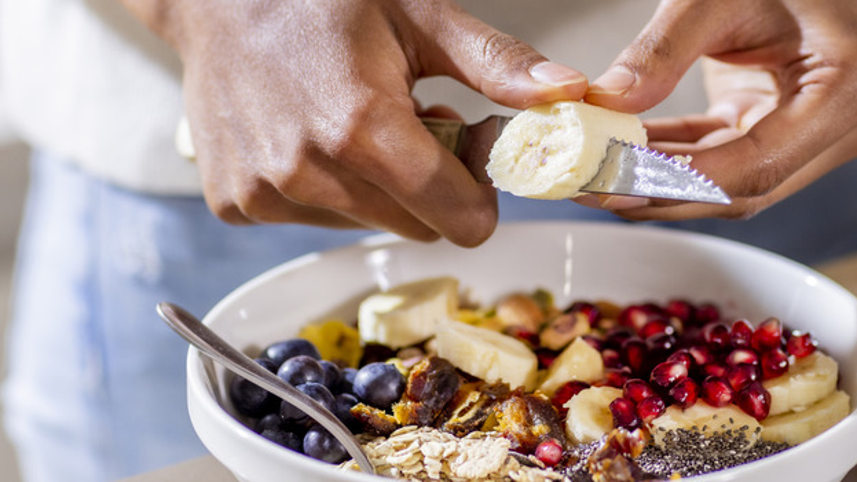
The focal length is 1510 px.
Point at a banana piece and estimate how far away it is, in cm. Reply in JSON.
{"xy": [557, 148], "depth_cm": 48.4}
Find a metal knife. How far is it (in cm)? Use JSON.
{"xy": [611, 174], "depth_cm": 47.8}
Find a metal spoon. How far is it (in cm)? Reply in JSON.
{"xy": [259, 376], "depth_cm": 47.3}
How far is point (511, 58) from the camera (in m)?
0.491
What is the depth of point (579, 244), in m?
0.599
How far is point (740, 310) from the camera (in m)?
0.575
